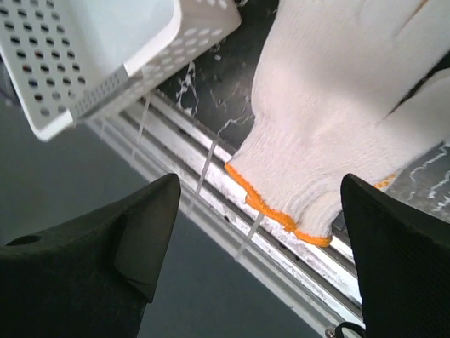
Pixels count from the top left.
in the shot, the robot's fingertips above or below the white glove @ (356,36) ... below
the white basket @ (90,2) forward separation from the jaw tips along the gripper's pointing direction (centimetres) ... 25.6
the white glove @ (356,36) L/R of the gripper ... right
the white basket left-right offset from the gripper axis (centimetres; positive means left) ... 18.6
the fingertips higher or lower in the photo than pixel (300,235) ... higher
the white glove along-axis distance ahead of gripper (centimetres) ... 11.5
